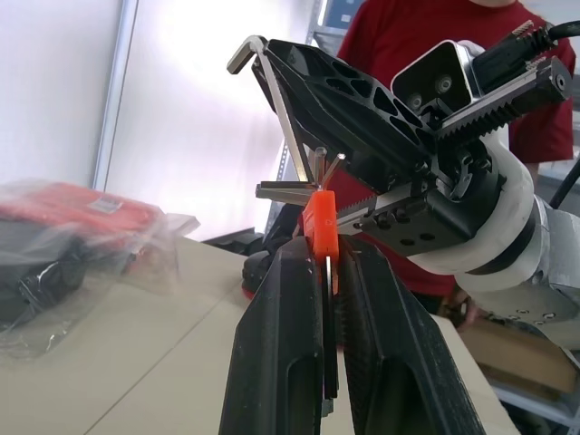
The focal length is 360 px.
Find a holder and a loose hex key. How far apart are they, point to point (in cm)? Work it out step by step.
Holder: pixel (318, 227), depth ≈ 9.0 cm
Loose hex key: pixel (282, 118), depth ≈ 10.8 cm
Difference in the image plane ≈ 3.4 cm
Depth difference = 10.8 - 9.0 = 1.8 cm
Straight-line distance = sqrt(difference in the image plane^2 + depth difference^2) = sqrt(3.4^2 + 1.8^2) = 3.8 cm
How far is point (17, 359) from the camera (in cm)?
30.2
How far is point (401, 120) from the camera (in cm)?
12.1
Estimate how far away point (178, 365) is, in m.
0.35
